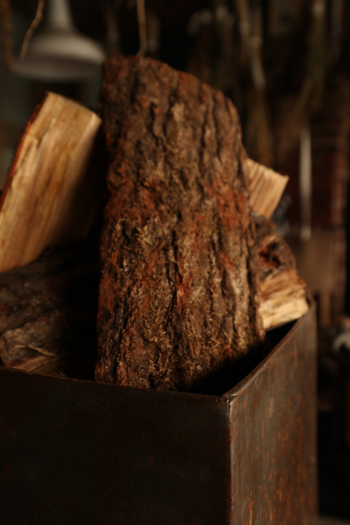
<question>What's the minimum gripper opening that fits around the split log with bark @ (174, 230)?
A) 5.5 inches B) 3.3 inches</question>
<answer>A</answer>
